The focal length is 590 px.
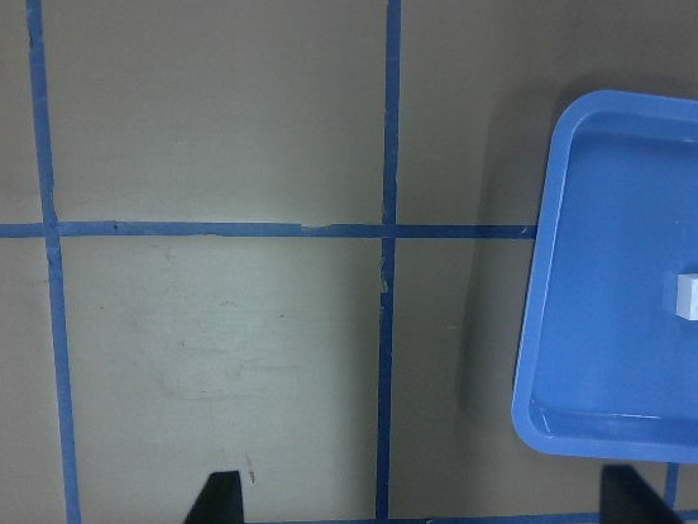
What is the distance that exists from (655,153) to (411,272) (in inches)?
7.89

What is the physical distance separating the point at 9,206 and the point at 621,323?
459 millimetres

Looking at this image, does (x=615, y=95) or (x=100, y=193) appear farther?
(x=100, y=193)

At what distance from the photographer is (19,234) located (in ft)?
1.393

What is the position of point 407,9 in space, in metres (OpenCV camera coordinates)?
(0.041, -0.174, 0.407)

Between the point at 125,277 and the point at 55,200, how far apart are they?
7.2cm

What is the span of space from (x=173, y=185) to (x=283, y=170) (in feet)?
0.257

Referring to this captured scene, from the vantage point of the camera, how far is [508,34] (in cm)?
41.1

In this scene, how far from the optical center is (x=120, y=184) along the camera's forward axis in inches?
16.57

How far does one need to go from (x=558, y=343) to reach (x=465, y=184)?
0.472 ft

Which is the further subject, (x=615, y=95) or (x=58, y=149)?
(x=58, y=149)

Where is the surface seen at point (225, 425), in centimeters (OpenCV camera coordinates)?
(-9.5, 12.6, 45.3)

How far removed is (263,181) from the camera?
1.389ft

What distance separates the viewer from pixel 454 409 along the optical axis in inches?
17.95

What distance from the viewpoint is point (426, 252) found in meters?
0.435

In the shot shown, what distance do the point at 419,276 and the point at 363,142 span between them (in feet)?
0.350

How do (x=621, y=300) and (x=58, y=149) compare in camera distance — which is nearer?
(x=58, y=149)

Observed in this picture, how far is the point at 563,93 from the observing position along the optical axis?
16.48 inches

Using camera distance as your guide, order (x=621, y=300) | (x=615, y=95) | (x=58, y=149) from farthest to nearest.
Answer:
(x=621, y=300) > (x=58, y=149) > (x=615, y=95)

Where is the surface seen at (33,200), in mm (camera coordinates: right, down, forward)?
(-221, -43, 421)

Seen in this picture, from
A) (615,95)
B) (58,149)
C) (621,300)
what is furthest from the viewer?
(621,300)

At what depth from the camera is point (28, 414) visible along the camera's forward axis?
1.466 feet

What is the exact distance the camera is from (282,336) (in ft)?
1.452
